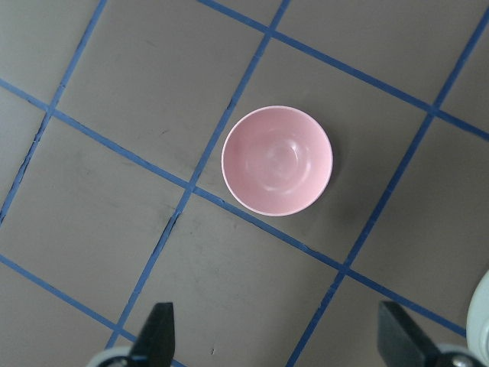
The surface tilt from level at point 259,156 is 4°.
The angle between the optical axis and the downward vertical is 8°.
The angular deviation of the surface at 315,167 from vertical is 36°.
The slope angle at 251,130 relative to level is 64°.
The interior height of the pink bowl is 0.048 meters.
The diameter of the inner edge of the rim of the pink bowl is 0.126 meters.
